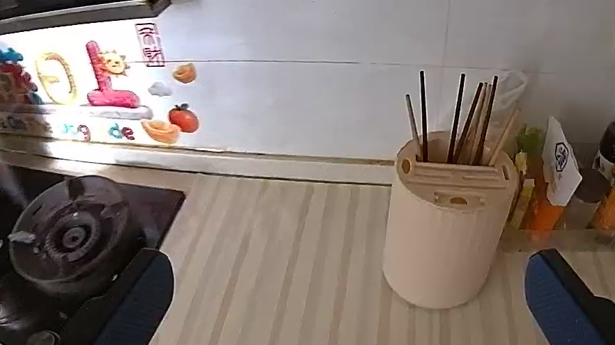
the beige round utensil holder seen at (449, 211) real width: 12.8 cm
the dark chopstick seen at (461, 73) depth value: 58.2 cm
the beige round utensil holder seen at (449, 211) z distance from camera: 39.6 cm
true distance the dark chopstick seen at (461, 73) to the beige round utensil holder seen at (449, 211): 24.9 cm
